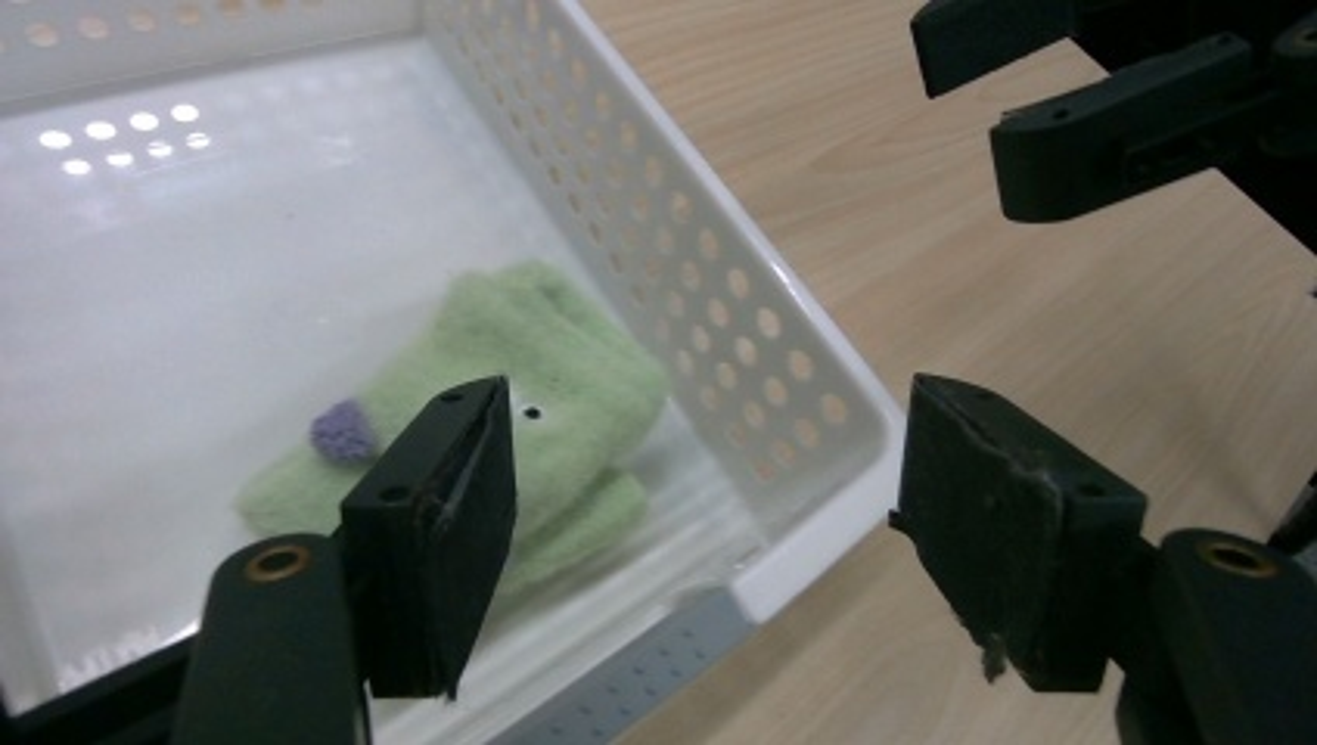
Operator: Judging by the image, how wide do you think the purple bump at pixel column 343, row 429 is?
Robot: 1.3 cm
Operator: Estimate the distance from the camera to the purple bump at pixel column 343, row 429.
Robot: 16.6 cm
